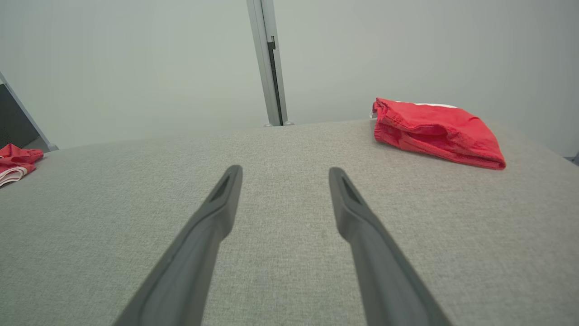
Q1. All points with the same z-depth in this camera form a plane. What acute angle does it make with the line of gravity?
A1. About 36 degrees

